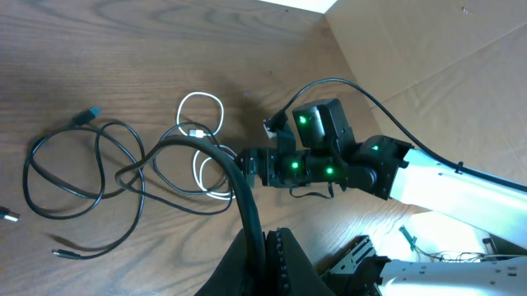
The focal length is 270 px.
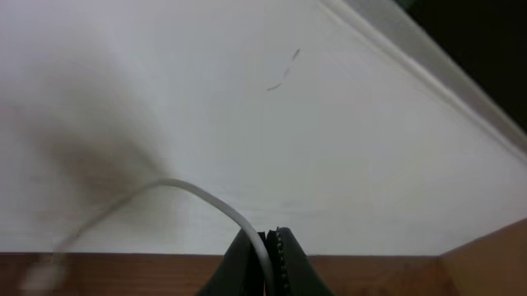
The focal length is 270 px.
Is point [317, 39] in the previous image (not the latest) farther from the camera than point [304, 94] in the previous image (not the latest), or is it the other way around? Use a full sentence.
Comparing point [304, 94] in the previous image (not the latest) and point [317, 39] in the previous image (not the latest), the more distant object is point [317, 39] in the previous image (not the latest).
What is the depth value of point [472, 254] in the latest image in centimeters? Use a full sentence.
Point [472, 254] in the latest image sits 78.2 centimetres from the camera.
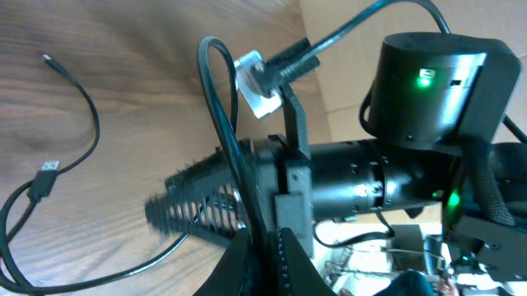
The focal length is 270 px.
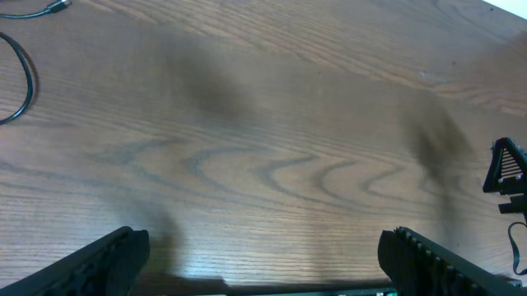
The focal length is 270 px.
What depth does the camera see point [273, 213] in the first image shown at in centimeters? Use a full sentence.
From where the picture was taken, point [273, 213] in the first image shown is about 56.0 centimetres away.
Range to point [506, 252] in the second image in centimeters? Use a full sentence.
The camera sees point [506, 252] in the second image at a depth of 72.2 centimetres.
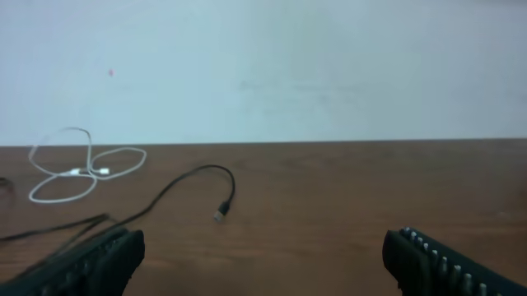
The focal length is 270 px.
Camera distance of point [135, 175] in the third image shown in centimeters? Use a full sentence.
The range from the camera to point [135, 175] in the third image shown is 38.4 centimetres.
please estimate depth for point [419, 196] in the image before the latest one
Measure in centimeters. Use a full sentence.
In camera coordinates, point [419, 196] in the image before the latest one has a depth of 51.8 centimetres.
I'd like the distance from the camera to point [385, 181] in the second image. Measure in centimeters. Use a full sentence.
From where the picture was taken, point [385, 181] in the second image is about 34.6 centimetres away.
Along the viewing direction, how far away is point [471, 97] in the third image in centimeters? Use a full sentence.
Point [471, 97] in the third image appears at a camera distance of 14.6 centimetres.
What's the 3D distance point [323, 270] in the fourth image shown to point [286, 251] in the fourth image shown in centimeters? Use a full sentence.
distance from point [323, 270] in the fourth image shown to point [286, 251] in the fourth image shown is roughly 7.2 centimetres
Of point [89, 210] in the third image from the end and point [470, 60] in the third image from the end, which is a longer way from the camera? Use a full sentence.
Given point [89, 210] in the third image from the end and point [470, 60] in the third image from the end, the farther one from the lens is point [89, 210] in the third image from the end.
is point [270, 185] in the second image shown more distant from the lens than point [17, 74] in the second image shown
Yes.
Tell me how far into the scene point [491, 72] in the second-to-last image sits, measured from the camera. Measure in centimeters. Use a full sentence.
The depth at point [491, 72] in the second-to-last image is 69.8 centimetres.
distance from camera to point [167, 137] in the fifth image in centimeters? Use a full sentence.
Point [167, 137] in the fifth image is at a depth of 62.6 centimetres.
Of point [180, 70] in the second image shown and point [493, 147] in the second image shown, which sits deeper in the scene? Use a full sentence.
Depth comparison of point [180, 70] in the second image shown and point [493, 147] in the second image shown: the farther is point [493, 147] in the second image shown.
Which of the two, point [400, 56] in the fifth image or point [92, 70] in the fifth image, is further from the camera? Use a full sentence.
Comparing point [400, 56] in the fifth image with point [92, 70] in the fifth image, the object at greater depth is point [400, 56] in the fifth image.
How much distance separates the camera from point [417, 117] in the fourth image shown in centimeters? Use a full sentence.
The depth at point [417, 117] in the fourth image shown is 56.5 centimetres.
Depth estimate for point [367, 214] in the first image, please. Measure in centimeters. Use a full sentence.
Point [367, 214] in the first image appears at a camera distance of 74.3 centimetres.
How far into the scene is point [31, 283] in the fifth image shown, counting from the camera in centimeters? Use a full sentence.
Point [31, 283] in the fifth image shown appears at a camera distance of 5.7 centimetres.
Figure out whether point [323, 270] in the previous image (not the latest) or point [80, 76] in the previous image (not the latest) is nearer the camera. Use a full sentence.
Between point [80, 76] in the previous image (not the latest) and point [323, 270] in the previous image (not the latest), the one that comes first in depth is point [80, 76] in the previous image (not the latest).
